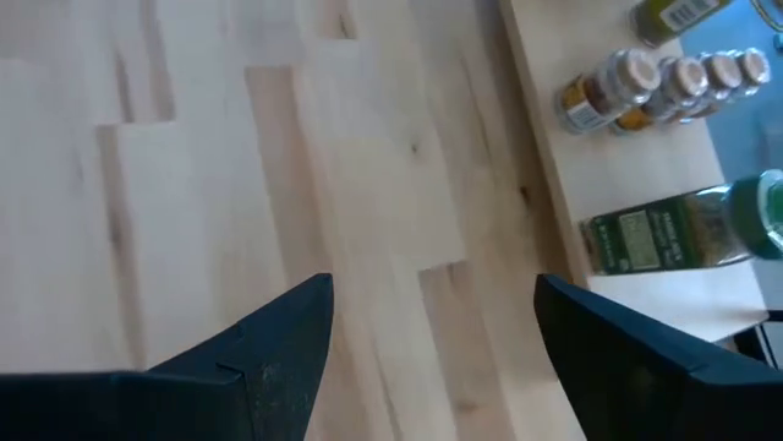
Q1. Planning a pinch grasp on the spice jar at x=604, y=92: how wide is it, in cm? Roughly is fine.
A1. Best guess: 4 cm.

